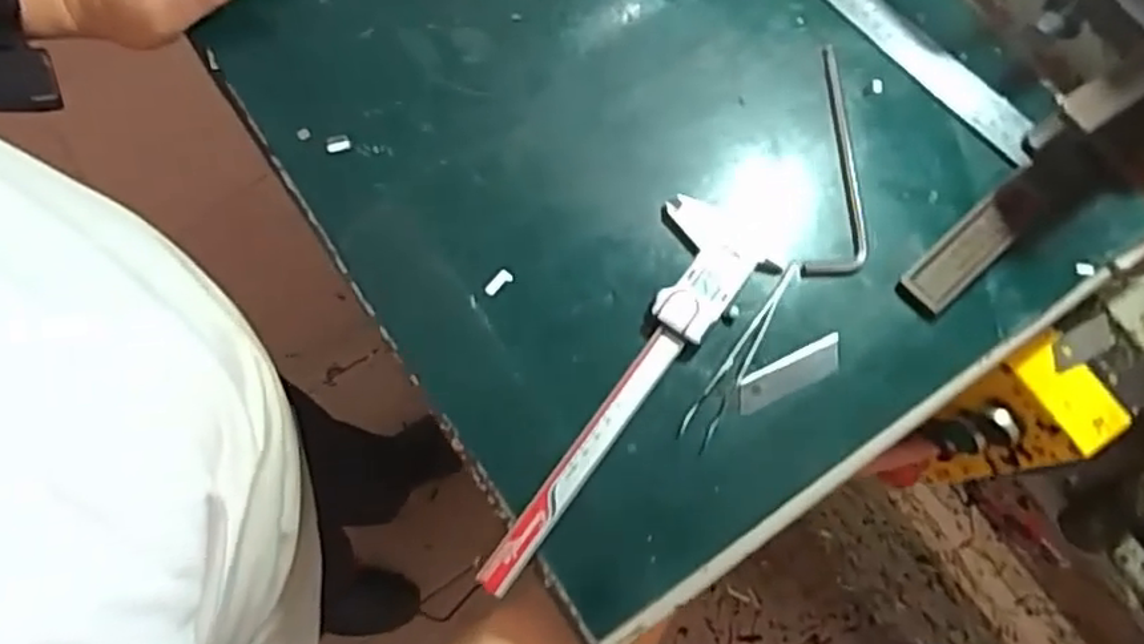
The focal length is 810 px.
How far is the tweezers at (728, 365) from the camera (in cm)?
43.3
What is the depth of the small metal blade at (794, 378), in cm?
43.3
